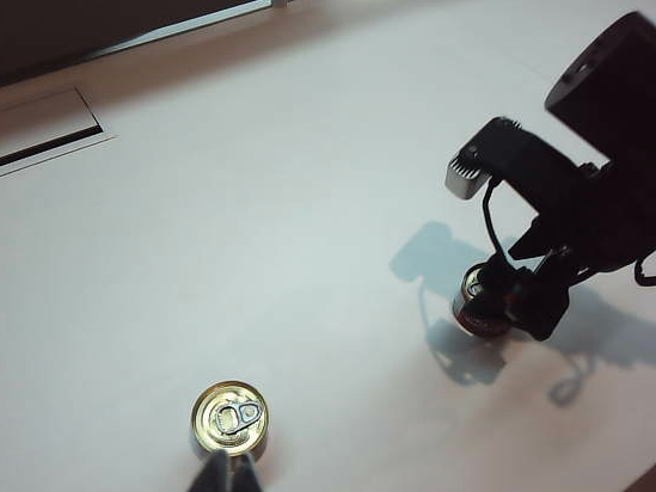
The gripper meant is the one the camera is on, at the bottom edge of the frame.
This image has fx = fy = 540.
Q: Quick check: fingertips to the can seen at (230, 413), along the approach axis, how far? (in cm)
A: 19.2
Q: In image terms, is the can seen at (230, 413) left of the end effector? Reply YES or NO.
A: YES
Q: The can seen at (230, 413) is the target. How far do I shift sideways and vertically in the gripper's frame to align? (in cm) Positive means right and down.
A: -2.7, 17.8
